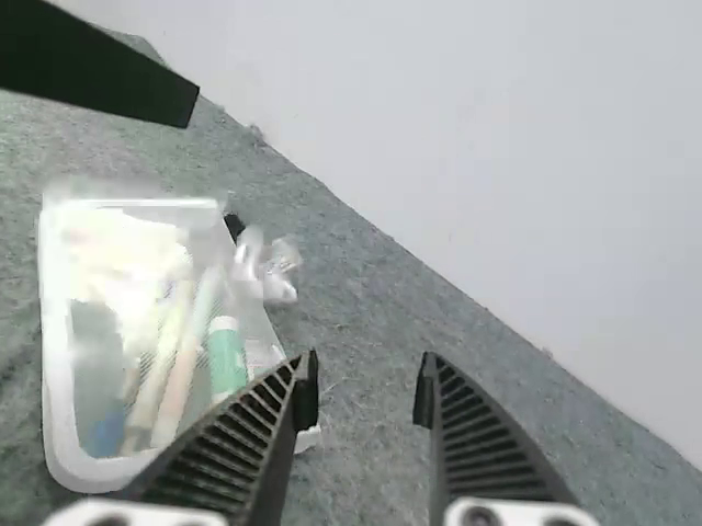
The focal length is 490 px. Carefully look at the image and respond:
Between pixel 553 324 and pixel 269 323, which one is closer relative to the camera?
pixel 269 323

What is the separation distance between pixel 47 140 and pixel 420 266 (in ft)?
1.128

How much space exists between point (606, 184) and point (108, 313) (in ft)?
1.185

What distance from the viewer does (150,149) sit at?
0.461 meters

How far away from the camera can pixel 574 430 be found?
0.390 meters

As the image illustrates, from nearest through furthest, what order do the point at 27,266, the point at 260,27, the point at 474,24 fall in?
1. the point at 27,266
2. the point at 474,24
3. the point at 260,27

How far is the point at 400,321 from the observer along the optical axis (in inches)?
16.34

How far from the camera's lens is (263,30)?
522 mm

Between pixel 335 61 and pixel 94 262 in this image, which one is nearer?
pixel 94 262

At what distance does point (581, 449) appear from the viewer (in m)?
0.375

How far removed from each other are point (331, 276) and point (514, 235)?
16.5 centimetres

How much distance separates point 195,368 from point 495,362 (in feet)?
0.819

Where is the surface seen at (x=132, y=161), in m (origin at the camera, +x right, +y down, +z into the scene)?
(-0.200, -0.089, 0.433)

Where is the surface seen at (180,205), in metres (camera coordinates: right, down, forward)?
(-0.148, -0.048, 0.405)

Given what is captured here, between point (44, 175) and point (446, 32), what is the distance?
0.335 metres

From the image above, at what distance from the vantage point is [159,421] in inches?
10.11

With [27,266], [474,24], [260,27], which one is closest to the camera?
[27,266]

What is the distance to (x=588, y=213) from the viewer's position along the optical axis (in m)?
0.394

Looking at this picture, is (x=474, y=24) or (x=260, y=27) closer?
(x=474, y=24)

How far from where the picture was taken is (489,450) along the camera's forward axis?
0.092 m

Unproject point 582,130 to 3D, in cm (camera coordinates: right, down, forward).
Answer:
(16.9, -10.2, 37.9)

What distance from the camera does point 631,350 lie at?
410 millimetres

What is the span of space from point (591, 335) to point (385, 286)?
0.596ft
